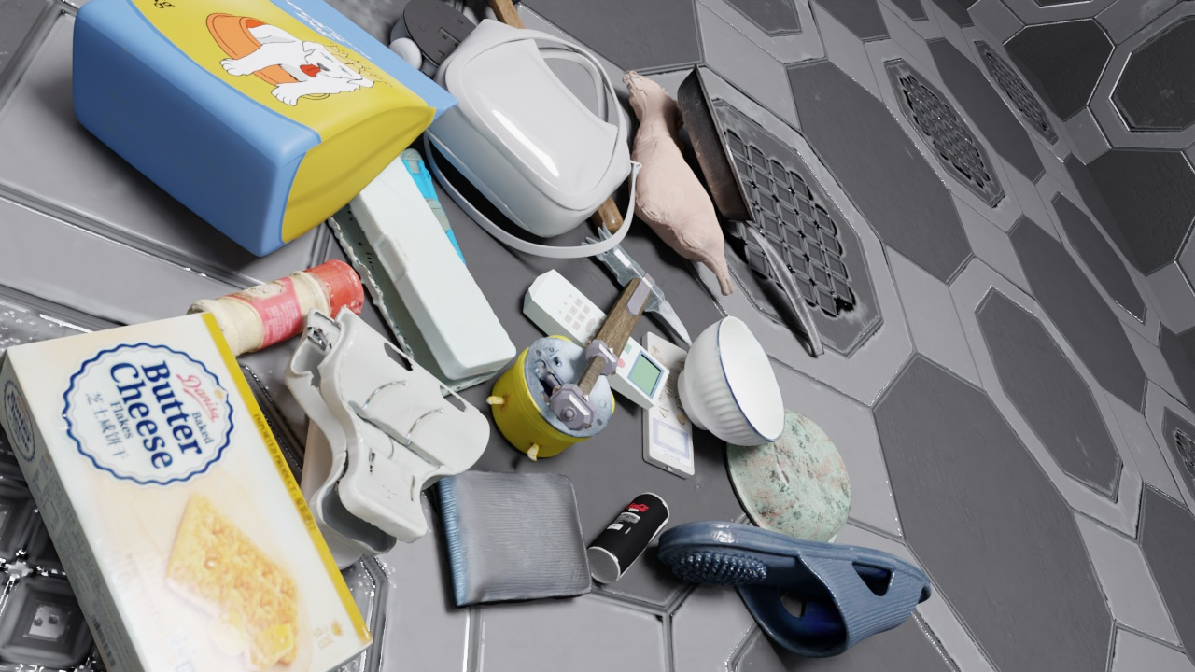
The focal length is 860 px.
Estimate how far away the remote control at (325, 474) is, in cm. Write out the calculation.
Edges: (310, 415), (342, 569)
Real size across the view ≈ 9.8 cm
Size in the image = √((342 − 310)² + (569 − 415)²) = 157 px
Depth = focal length × real size ÷ size in the image = 860 × 9.8 ÷ 157 = 53.7 cm
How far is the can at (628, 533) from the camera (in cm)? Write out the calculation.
Edges: (661, 497), (591, 577)
Real size across the view ≈ 8.0 cm
Size in the image = √((661 − 591)² + (577 − 497)²) = 106 px
Depth = focal length × real size ÷ size in the image = 860 × 8.0 ÷ 106 = 64.9 cm
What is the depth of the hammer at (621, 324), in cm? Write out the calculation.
Edges: (550, 408), (670, 305)
Real size across the view ≈ 12.6 cm
Size in the image = √((670 − 550)² + (408 − 305)²) = 158 px
Depth = focal length × real size ÷ size in the image = 860 × 12.6 ÷ 158 = 68.6 cm
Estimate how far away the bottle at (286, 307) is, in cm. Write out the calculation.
Edges: (187, 313), (347, 264)
Real size across the view ≈ 10.6 cm
Size in the image = √((347 − 187)² + (313 − 264)²) = 167 px
Depth = focal length × real size ÷ size in the image = 860 × 10.6 ÷ 167 = 54.6 cm
